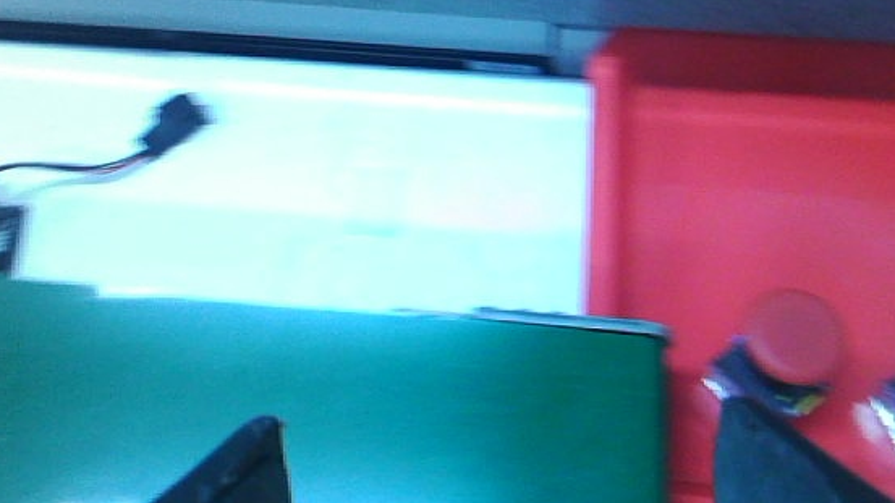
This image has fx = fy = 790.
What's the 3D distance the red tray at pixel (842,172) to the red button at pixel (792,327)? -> approx. 148 mm
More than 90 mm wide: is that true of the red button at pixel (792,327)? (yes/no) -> no
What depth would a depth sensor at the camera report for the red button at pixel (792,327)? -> approx. 298 mm
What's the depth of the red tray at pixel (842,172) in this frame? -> approx. 410 mm
